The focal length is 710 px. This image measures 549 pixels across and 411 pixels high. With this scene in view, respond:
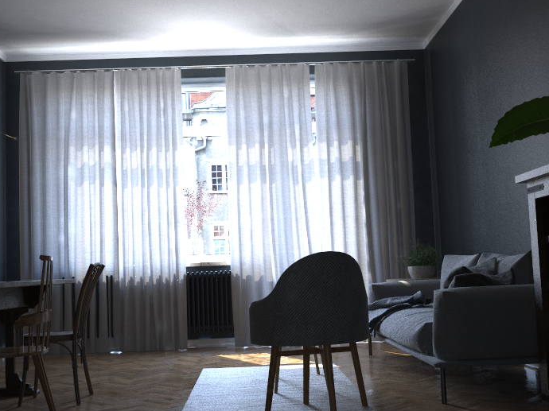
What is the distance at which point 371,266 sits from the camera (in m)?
6.87

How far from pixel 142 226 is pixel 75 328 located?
278cm

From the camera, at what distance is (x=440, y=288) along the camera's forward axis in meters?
5.53

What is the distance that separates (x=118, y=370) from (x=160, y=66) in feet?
10.6

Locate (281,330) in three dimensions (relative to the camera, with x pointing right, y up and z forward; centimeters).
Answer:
(3, -61, 346)

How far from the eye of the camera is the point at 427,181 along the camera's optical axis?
718 centimetres

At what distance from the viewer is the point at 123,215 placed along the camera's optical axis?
683cm

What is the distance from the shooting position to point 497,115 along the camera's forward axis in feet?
17.2

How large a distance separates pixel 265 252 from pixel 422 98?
2.28 meters

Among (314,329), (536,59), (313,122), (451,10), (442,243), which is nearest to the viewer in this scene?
(314,329)

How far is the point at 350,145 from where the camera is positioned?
702 centimetres

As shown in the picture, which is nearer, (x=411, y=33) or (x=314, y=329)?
(x=314, y=329)

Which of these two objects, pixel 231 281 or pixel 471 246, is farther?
pixel 231 281

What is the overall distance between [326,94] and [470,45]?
1.63 metres

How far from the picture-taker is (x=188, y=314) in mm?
6833

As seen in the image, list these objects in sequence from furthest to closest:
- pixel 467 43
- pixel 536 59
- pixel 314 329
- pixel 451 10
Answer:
pixel 451 10 → pixel 467 43 → pixel 536 59 → pixel 314 329

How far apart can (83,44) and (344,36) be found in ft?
8.39

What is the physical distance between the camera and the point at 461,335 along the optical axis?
143 inches

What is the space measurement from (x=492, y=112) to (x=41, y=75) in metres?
4.31

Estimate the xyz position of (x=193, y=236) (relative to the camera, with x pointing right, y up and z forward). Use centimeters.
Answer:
(-81, -31, 709)

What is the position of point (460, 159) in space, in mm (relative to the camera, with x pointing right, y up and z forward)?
(1631, 405, 6207)

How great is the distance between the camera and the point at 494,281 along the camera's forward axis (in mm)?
3980

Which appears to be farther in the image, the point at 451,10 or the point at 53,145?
the point at 53,145
